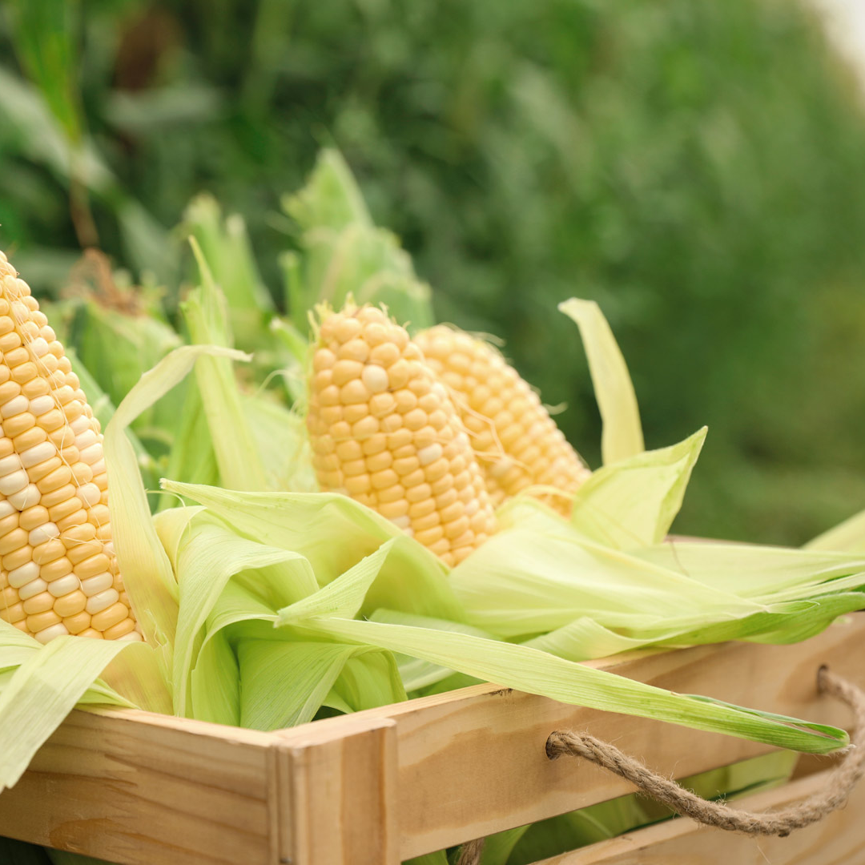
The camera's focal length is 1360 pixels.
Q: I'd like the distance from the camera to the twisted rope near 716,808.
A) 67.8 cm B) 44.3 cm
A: B
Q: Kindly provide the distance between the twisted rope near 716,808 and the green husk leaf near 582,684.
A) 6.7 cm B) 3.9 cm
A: A
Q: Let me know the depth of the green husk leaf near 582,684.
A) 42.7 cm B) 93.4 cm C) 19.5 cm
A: A
